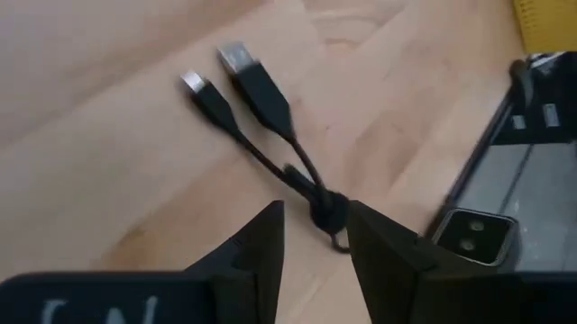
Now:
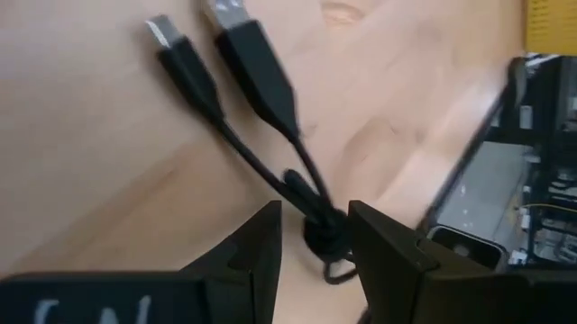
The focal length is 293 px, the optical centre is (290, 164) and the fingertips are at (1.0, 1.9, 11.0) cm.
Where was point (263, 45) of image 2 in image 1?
[266, 77]
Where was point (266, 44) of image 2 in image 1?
[268, 76]
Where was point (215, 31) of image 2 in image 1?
[230, 74]
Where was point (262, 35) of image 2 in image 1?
[265, 71]
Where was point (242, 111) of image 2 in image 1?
[255, 123]
